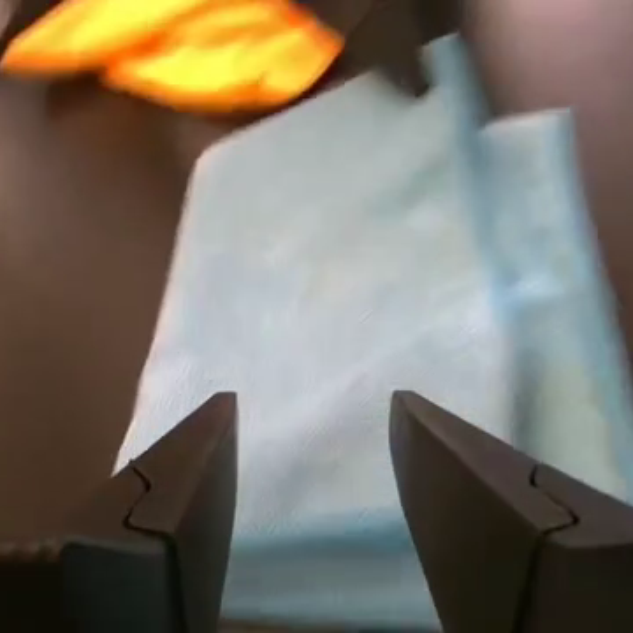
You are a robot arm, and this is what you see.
depth reading for the cloth near <199, 53>: 36.1 cm
fingertip line-up move for the cloth near <199, 53>: left by 5.3 cm / up by 9.2 cm
